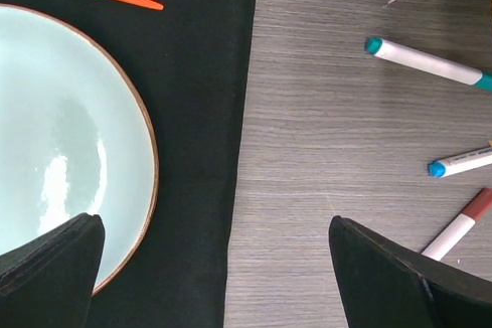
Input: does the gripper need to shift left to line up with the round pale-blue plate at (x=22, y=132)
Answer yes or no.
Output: yes
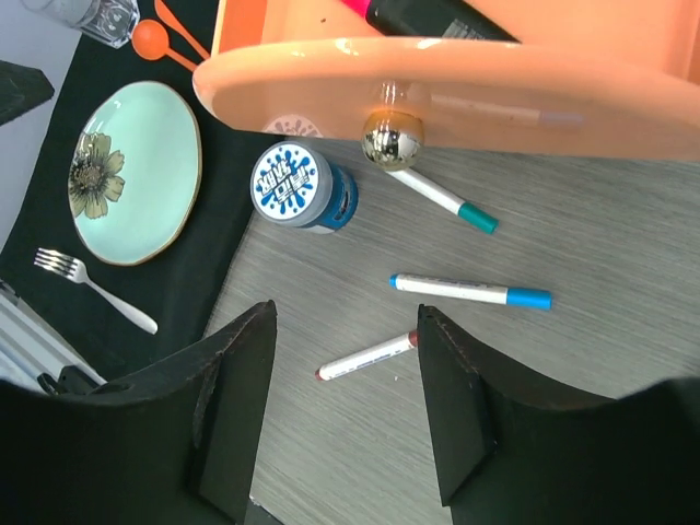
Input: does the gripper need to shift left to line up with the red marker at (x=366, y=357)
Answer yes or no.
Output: no
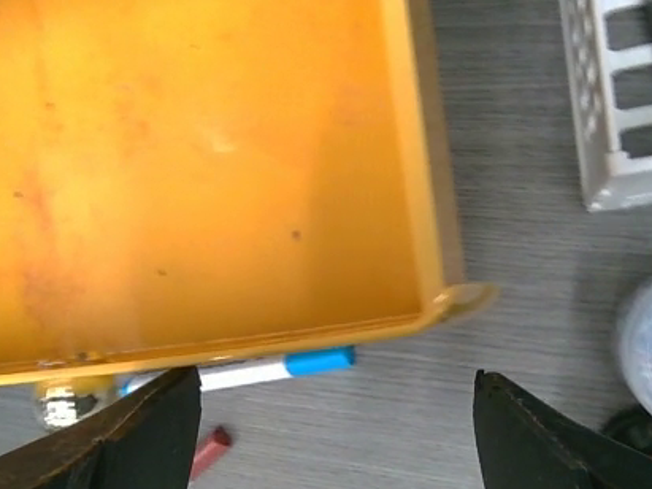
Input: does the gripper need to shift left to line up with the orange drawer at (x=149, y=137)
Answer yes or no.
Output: yes
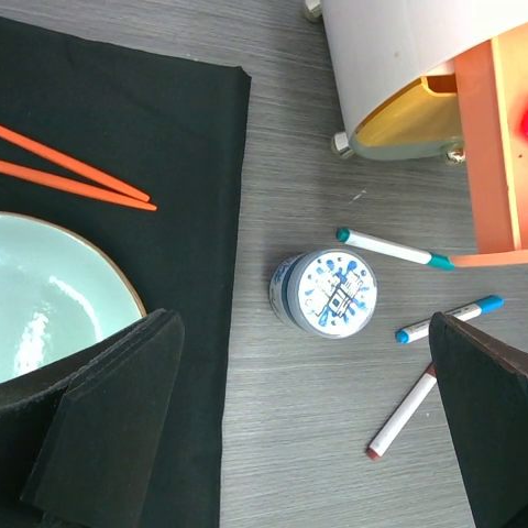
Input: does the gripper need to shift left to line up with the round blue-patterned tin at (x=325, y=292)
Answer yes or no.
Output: no
